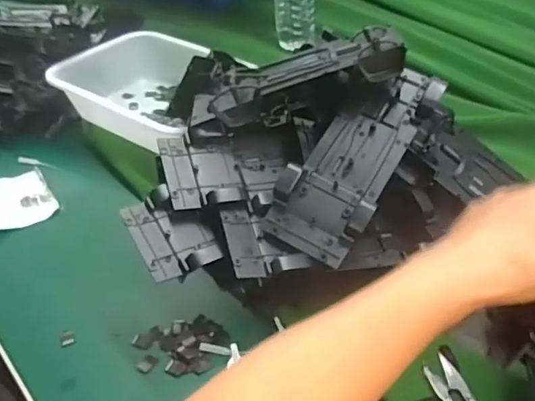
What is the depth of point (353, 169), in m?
0.433
